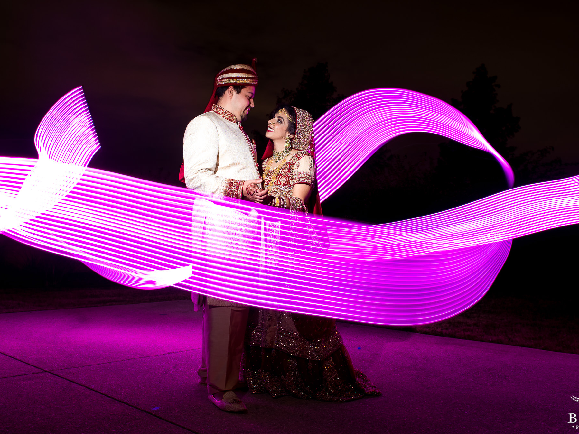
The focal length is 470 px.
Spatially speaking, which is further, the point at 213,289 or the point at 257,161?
the point at 257,161

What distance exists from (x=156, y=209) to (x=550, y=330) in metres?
5.71

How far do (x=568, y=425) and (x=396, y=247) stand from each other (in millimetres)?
3040

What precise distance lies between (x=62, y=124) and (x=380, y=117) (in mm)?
3755

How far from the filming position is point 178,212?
3.08m

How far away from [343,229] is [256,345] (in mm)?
1070

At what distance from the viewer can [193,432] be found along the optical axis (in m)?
2.44

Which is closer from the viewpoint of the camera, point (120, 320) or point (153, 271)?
point (153, 271)

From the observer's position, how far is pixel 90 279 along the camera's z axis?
10193 millimetres

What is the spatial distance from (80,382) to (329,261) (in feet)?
6.25

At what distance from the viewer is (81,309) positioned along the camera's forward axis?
6766 millimetres

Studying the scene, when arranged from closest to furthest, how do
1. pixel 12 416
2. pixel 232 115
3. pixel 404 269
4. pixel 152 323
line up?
pixel 12 416 < pixel 232 115 < pixel 152 323 < pixel 404 269

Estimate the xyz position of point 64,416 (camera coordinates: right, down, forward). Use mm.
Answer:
(-1243, 1099, 2594)

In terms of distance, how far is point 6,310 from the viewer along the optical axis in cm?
635

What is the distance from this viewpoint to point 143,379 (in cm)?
336

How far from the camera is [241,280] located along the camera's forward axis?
2.78 metres

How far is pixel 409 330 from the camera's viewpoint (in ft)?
19.9

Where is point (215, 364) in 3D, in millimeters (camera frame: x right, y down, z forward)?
(-459, 908, 2897)

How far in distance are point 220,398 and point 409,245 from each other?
3.57 meters

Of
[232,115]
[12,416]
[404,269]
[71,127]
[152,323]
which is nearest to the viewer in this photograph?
[12,416]

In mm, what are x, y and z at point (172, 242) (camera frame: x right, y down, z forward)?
(-789, 171, 3154)

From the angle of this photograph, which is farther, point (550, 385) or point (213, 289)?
point (550, 385)

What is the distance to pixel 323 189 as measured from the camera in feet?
21.0
